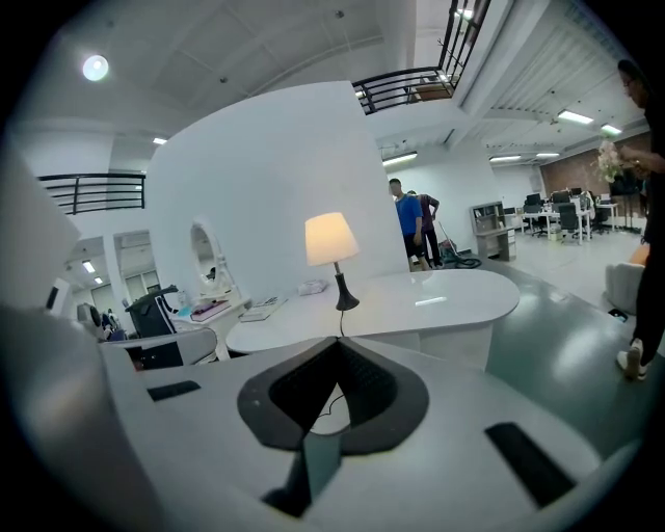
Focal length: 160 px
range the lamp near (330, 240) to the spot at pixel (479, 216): 3.90 metres.
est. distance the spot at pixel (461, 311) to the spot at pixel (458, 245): 3.57 metres.
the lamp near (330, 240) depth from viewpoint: 0.52 metres.
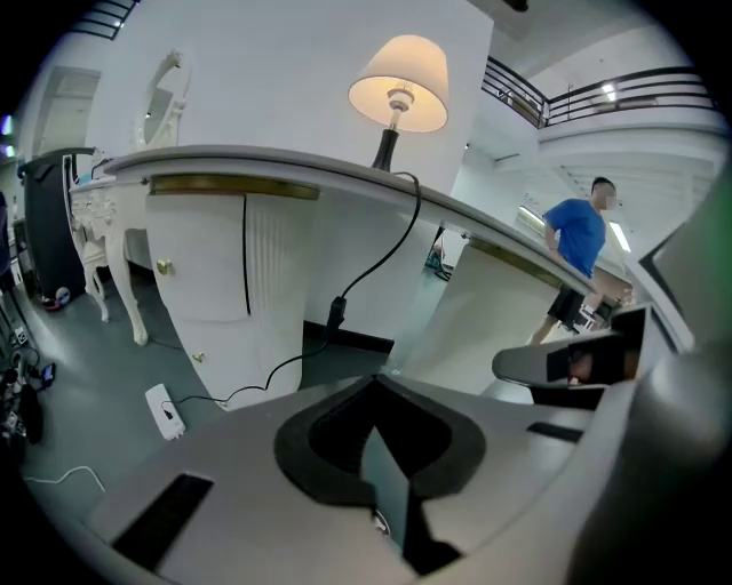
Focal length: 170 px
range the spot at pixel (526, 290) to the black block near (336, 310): 0.38 metres.
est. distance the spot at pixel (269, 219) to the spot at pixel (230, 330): 0.23 metres.
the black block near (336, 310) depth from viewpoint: 0.21 metres.
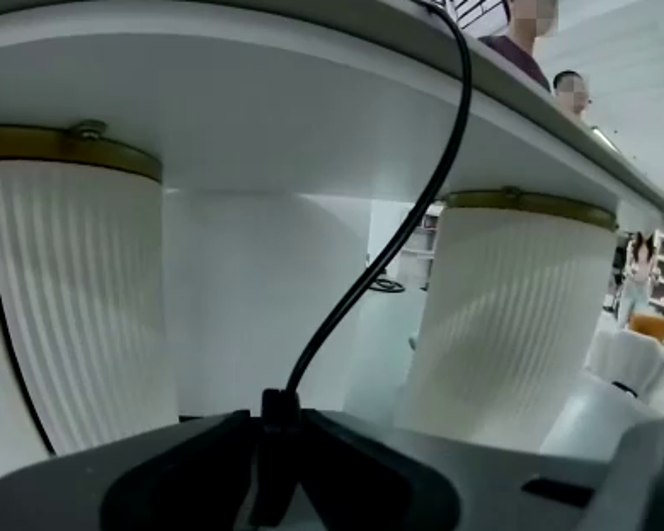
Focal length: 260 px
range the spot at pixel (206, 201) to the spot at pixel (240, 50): 0.52 metres.
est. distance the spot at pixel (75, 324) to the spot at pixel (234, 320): 0.48 metres.
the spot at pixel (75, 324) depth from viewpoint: 0.13 metres.
